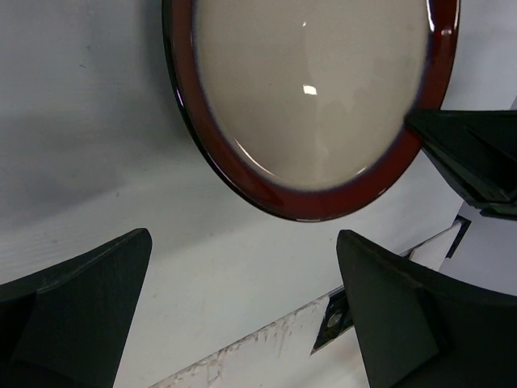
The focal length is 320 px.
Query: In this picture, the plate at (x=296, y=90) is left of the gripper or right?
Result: It's right for the plate at (x=296, y=90).
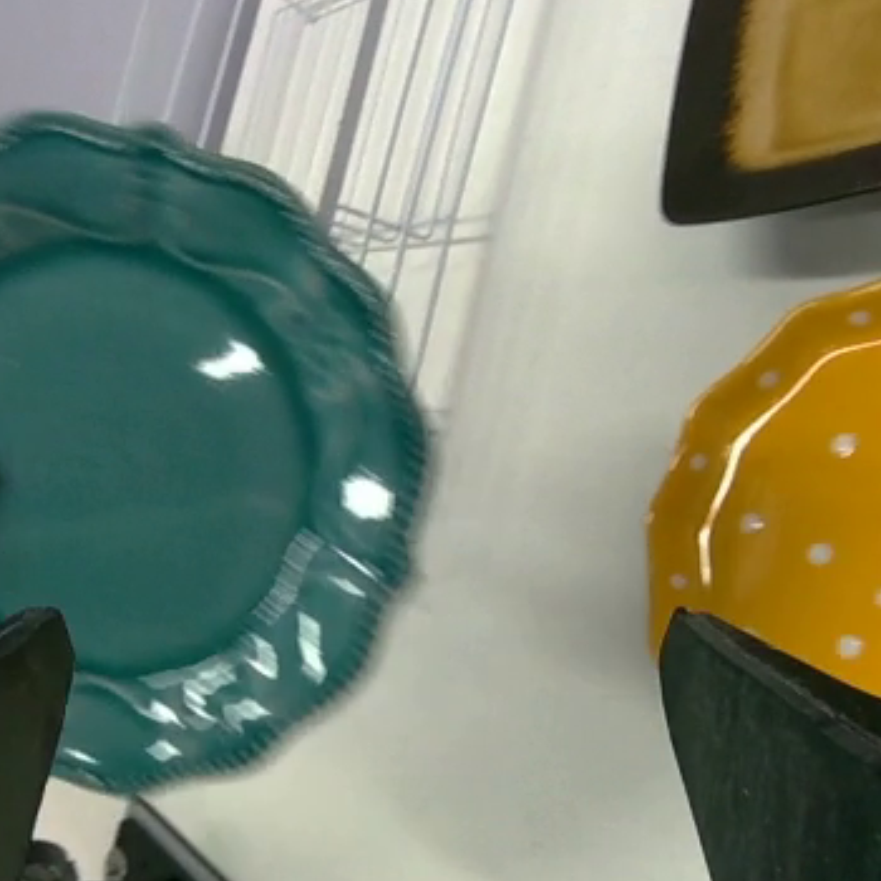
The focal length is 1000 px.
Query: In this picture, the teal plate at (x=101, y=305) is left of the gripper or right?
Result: It's left for the teal plate at (x=101, y=305).
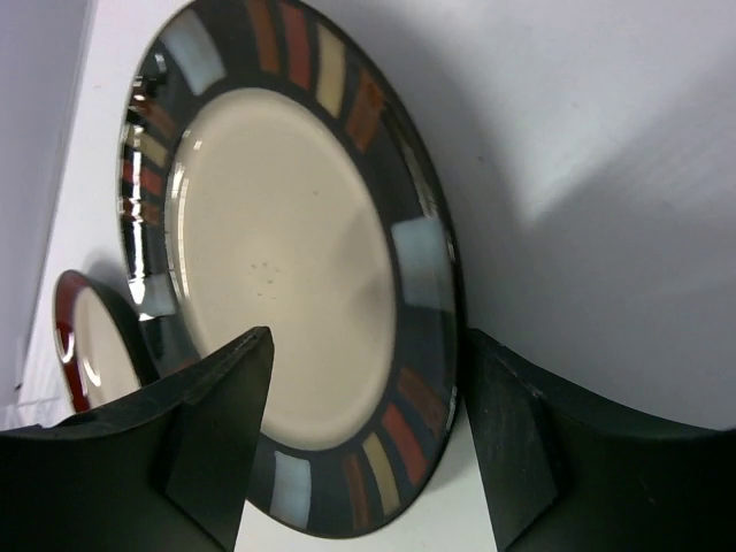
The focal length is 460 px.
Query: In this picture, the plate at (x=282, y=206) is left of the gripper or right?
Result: It's left for the plate at (x=282, y=206).
